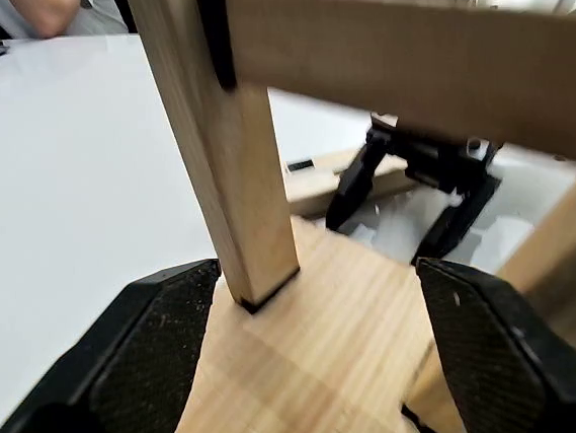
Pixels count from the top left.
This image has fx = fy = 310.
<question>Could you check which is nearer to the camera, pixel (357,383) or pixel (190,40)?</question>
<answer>pixel (190,40)</answer>
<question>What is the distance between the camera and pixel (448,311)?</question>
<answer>7.3 cm</answer>
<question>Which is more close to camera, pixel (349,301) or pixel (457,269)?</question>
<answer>pixel (457,269)</answer>
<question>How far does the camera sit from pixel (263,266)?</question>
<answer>15.7 cm</answer>
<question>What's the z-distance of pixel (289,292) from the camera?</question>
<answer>16.8 cm</answer>
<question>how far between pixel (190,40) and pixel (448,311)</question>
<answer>10.9 cm</answer>
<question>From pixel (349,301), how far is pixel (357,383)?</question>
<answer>4.3 cm</answer>
